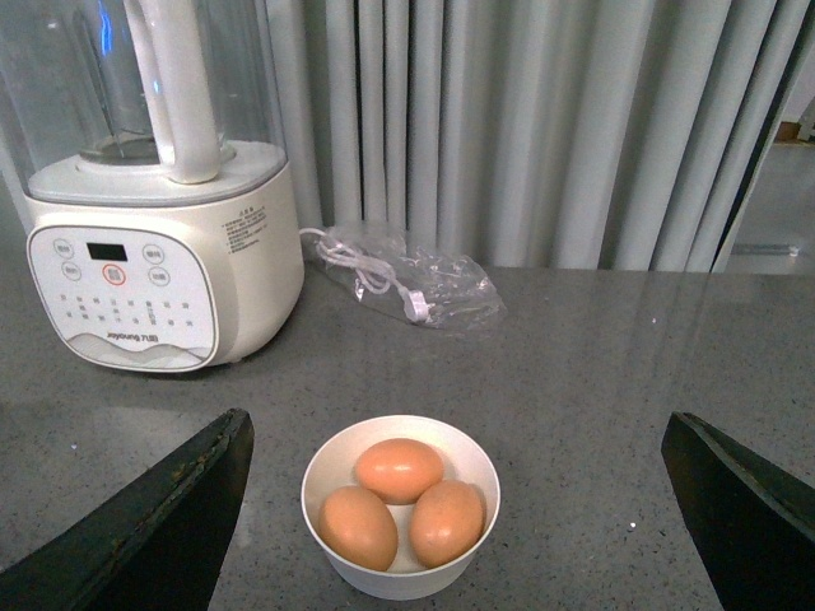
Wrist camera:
Q1. What's the left-right separation from the fingertips to the bowl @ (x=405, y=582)?
A1. 0.4 inches to the left.

Q2. How far into the scene is the bowl, counting from the camera?
A2. Around 10.2 inches.

